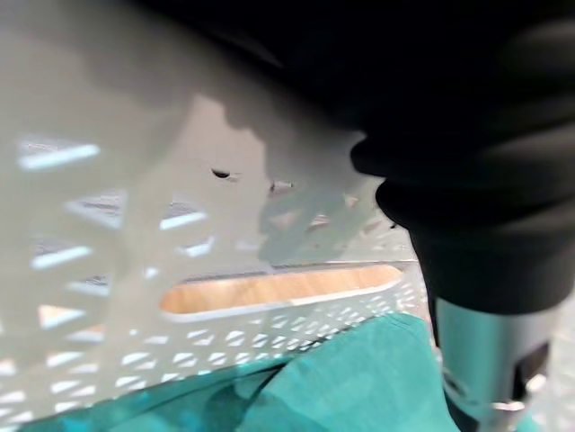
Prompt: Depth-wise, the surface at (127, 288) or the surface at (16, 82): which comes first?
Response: The surface at (16, 82) sits closer.

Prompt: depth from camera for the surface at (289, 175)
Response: Estimated at 7.3cm.

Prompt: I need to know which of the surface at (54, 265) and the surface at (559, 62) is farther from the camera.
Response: The surface at (54, 265) is farther.

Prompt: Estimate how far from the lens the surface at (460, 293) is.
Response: The surface at (460, 293) sits about 6.4cm away.

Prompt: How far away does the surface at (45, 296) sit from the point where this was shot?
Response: Estimated at 6.5cm.

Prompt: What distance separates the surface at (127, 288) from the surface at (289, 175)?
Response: Best guess: 5.3cm.

